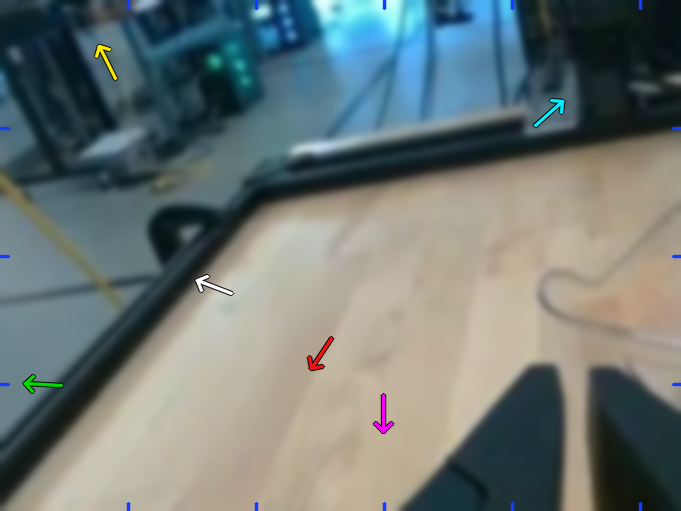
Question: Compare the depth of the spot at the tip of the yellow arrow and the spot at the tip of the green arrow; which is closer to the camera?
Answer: The spot at the tip of the green arrow

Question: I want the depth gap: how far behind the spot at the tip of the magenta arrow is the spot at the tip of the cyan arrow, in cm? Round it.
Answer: 35 cm

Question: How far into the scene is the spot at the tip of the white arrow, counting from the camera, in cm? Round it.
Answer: 69 cm

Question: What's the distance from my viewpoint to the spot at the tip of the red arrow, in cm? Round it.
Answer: 50 cm

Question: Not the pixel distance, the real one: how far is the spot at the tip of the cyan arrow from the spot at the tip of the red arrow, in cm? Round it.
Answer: 43 cm

